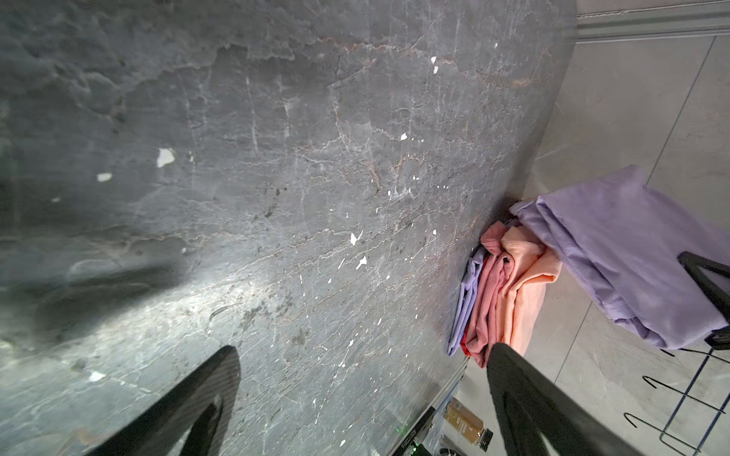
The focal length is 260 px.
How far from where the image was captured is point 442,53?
0.612 feet

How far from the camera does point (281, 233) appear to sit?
13.1cm

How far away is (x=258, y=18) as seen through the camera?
0.096 meters

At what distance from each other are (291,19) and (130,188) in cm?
8.4

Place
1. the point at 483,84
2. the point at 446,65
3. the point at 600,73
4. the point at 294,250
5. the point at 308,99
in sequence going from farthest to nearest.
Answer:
the point at 600,73, the point at 483,84, the point at 446,65, the point at 294,250, the point at 308,99

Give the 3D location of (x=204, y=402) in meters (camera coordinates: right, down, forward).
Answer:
(-0.048, 0.051, 0.076)

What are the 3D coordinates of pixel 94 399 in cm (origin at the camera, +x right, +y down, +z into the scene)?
(-9.9, 6.2, 9.4)

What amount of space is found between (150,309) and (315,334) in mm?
100

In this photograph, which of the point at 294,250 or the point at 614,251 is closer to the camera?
the point at 294,250

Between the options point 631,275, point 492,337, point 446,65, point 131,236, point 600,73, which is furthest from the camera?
point 600,73

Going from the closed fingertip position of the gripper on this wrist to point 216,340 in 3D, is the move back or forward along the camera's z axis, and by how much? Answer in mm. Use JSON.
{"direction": "forward", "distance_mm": 28}

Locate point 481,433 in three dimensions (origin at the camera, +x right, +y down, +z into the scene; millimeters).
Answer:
(270, 464, 588)

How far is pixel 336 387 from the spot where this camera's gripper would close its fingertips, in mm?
151

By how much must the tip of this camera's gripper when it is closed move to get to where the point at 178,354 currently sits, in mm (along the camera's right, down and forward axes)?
(-80, 5, 17)

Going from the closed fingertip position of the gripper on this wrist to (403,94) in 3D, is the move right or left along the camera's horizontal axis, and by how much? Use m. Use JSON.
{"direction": "right", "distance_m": 0.026}

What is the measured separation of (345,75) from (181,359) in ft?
0.483

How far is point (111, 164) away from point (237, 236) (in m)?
0.048

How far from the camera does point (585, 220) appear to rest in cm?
35.3

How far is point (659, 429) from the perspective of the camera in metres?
0.485

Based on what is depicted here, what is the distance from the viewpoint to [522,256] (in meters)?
0.370

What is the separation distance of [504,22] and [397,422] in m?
0.489

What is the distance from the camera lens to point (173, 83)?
84 millimetres

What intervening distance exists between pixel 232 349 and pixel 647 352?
2.393ft

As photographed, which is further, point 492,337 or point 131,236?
point 492,337

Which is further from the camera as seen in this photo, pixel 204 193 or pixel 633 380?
pixel 633 380

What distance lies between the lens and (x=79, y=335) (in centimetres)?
8.5

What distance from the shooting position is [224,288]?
118mm
